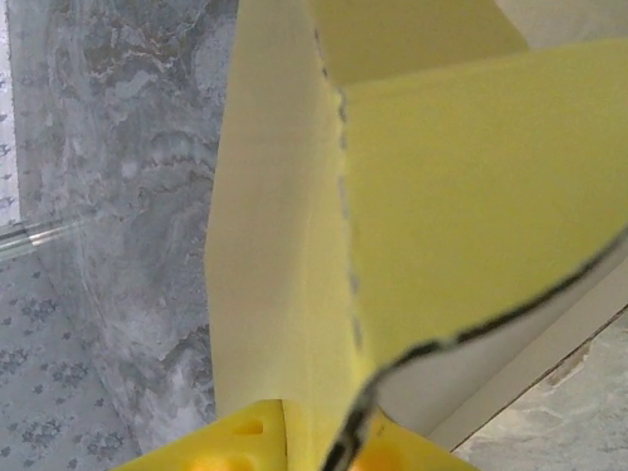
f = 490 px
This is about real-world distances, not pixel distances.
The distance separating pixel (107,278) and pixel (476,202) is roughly 521 millimeters.
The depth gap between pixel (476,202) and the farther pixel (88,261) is 500 millimeters.
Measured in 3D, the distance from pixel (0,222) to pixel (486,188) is 853 millimeters.
